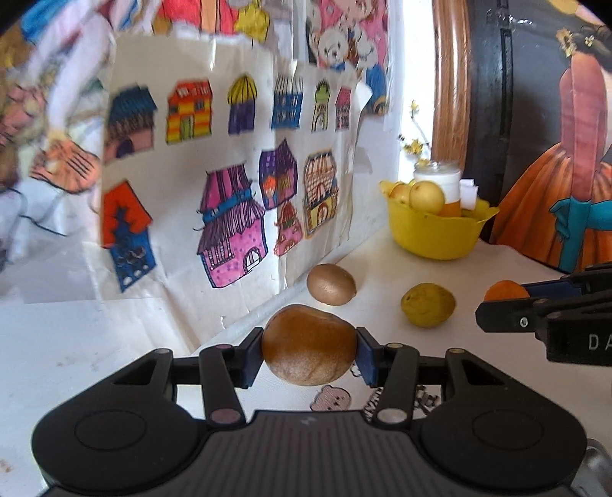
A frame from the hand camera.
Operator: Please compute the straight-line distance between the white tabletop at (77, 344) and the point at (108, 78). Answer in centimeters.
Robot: Roughly 19.2cm in a straight line.
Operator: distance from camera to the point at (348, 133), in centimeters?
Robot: Around 36.7cm.
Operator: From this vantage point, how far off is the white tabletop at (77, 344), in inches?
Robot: Looks like 6.3in.
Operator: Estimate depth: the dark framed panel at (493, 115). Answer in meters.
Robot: Estimated at 0.559m.
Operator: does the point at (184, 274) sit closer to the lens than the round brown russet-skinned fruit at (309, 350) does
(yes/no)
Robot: no
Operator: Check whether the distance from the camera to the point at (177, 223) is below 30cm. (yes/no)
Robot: yes
